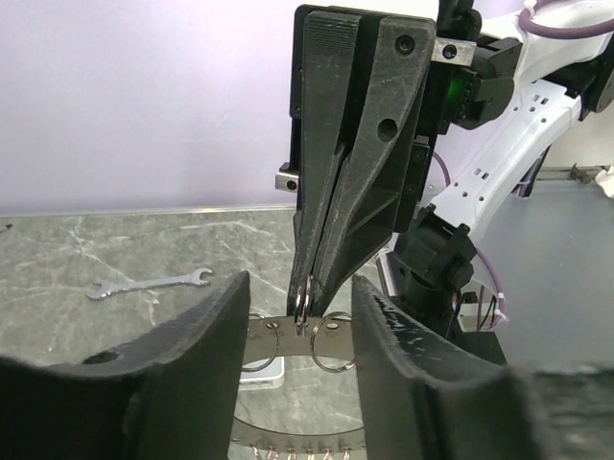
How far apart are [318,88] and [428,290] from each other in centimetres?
38.9

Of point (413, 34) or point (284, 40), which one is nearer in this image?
point (413, 34)

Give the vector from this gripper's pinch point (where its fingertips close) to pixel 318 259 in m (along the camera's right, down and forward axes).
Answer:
(0.007, -0.007, 0.010)

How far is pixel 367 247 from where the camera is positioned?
0.196 metres

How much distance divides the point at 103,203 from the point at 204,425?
0.777 meters

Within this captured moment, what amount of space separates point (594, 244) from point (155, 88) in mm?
741

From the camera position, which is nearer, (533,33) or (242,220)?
(533,33)

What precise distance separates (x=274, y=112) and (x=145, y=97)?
201 millimetres

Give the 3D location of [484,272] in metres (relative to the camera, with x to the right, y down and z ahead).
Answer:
(0.266, 0.064, 0.611)

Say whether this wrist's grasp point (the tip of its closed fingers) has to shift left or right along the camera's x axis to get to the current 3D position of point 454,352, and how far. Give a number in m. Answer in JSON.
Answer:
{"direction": "right", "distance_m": 0.031}

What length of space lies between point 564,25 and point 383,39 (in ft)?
0.994

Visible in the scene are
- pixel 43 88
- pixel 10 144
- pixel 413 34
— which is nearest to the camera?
pixel 413 34

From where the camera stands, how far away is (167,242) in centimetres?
66.4

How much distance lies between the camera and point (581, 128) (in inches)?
30.89

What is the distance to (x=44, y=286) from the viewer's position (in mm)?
597

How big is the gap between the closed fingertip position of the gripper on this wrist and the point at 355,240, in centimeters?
4.6

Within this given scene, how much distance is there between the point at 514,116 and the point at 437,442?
0.486 m

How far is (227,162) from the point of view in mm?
732

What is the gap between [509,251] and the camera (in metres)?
0.647

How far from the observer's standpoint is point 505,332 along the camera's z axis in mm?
532

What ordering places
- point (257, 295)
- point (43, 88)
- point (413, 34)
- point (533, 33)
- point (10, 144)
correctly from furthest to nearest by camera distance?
point (10, 144), point (43, 88), point (257, 295), point (533, 33), point (413, 34)

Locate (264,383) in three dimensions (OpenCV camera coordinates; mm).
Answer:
(-49, 177, 476)

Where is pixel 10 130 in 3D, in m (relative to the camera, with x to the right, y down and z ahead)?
(-0.474, -0.158, 0.667)

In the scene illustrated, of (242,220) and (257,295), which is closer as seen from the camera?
(257,295)

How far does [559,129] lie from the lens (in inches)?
17.57

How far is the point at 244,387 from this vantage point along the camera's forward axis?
0.475m

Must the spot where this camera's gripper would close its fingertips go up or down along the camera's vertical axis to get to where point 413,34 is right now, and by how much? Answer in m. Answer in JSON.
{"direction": "up", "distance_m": 0.092}
